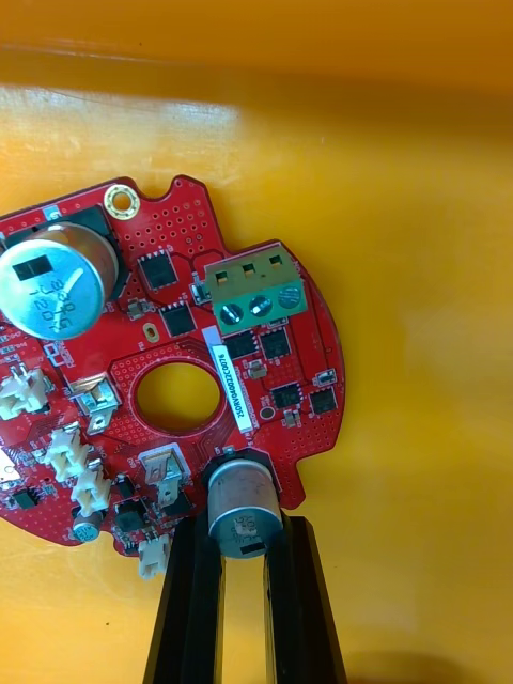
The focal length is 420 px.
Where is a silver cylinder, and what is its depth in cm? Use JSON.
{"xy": [243, 497], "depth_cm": 9.0}
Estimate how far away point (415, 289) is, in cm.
8.9
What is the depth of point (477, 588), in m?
0.126
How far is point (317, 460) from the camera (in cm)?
10.9
